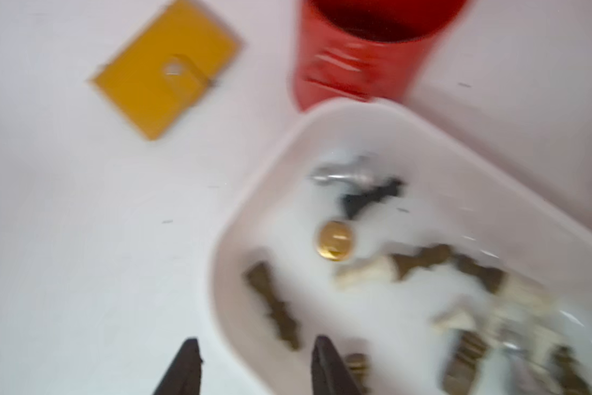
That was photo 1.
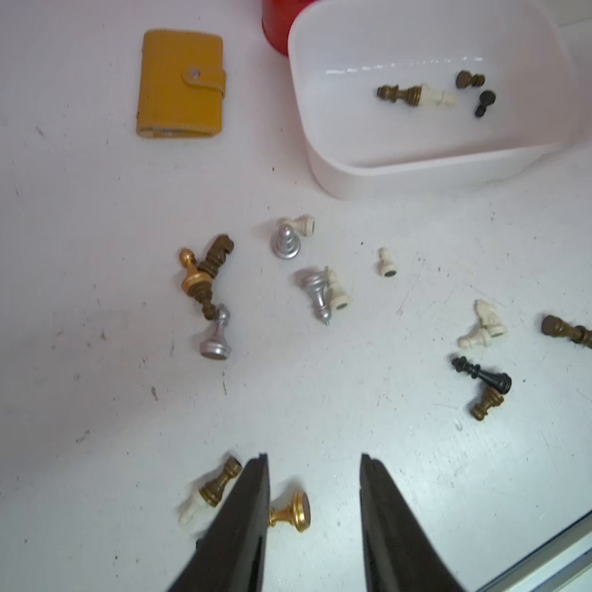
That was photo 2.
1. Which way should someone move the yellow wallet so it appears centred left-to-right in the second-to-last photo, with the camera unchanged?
right
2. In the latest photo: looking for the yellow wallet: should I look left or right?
left
